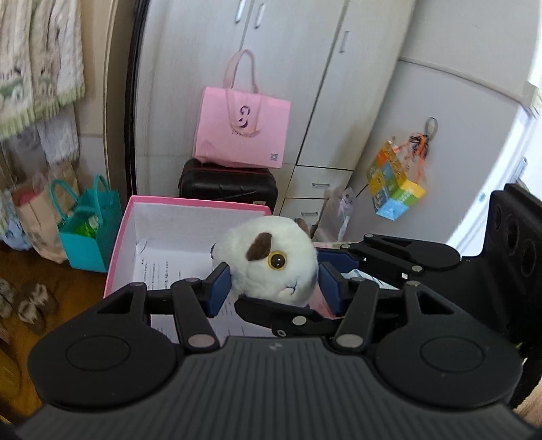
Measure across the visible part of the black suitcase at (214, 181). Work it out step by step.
True size ~ 35.4 cm
Endpoints: (180, 176), (277, 191)
Apparent size = sqrt((277 - 180)**2 + (191 - 176)**2) = 98 px
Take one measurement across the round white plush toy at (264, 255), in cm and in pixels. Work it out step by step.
True size ~ 4.9 cm
Endpoints: (261, 298), (268, 216)
Apparent size = sqrt((268 - 261)**2 + (298 - 216)**2) = 82 px
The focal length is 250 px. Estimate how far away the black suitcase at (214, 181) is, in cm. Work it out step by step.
Depth = focal length * true size / apparent size = 250 * 35.4 / 98 = 90.3 cm
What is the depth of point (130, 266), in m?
0.308
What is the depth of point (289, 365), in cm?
4.9
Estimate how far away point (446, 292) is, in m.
0.120
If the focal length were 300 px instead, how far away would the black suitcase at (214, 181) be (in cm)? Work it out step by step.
Depth = focal length * true size / apparent size = 300 * 35.4 / 98 = 108.4 cm
